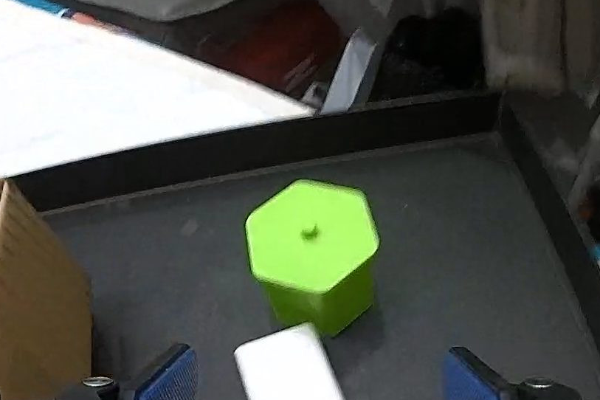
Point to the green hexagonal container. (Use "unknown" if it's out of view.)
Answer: [314, 264]
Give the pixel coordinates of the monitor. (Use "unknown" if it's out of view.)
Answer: unknown
